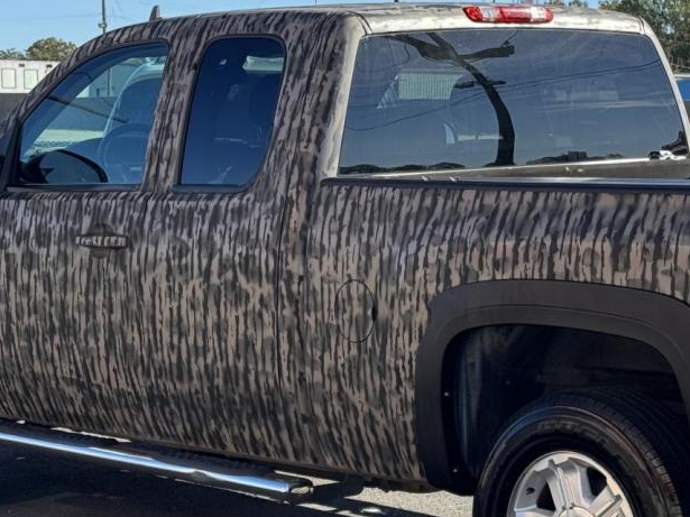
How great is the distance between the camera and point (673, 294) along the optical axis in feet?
16.1

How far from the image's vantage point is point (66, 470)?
8665 millimetres

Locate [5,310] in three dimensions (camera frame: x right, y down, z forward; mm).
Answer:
(-1283, 199, 7183)

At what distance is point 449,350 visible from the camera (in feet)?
18.5

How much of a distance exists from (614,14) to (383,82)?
130cm

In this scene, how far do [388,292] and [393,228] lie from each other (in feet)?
0.65

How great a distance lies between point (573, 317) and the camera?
5187 millimetres

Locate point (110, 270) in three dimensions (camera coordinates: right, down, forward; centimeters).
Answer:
(-83, 5, 674)

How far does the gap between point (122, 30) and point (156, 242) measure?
3.00 ft

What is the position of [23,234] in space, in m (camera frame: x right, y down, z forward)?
(-1.20, -0.09, 7.10)

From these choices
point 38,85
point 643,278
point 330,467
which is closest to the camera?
point 643,278

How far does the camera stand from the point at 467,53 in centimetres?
648

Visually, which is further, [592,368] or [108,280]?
[108,280]

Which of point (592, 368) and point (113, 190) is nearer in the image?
point (592, 368)

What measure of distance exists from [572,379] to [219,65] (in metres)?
1.83

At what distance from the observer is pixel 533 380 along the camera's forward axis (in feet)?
18.8

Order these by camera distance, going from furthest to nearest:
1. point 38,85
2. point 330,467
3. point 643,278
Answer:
point 38,85
point 330,467
point 643,278

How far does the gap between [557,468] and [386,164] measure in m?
1.34

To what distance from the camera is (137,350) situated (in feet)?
21.8

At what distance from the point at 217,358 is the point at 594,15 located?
6.65ft

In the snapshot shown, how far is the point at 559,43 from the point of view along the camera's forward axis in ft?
22.2

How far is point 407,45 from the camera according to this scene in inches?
250

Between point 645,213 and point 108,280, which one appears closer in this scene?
point 645,213
